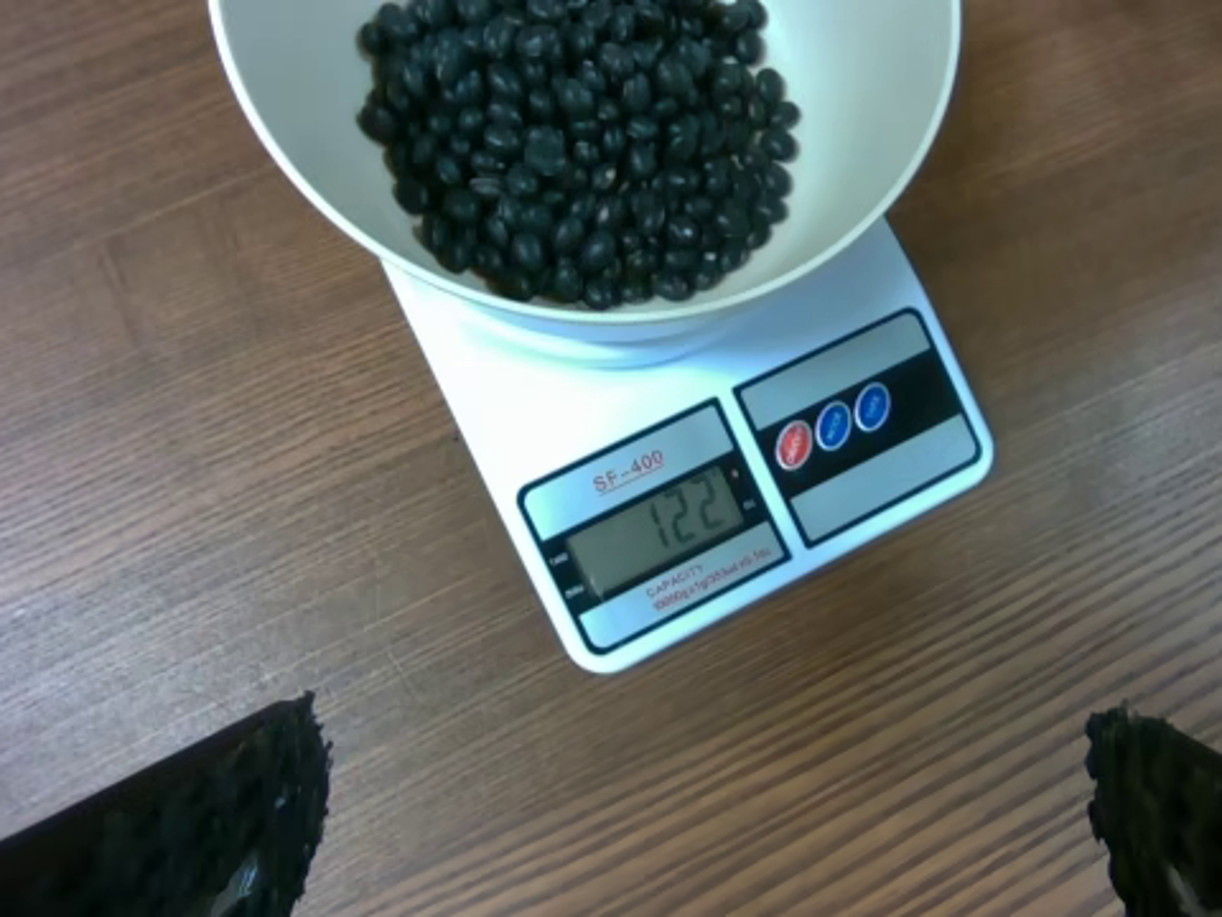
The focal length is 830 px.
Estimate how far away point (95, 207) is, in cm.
26.2
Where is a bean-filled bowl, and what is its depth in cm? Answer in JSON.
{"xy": [604, 161], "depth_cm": 23.7}
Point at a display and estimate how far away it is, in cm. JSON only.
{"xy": [688, 513], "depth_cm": 25.6}
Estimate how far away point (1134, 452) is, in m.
0.300
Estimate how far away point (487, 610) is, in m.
0.262
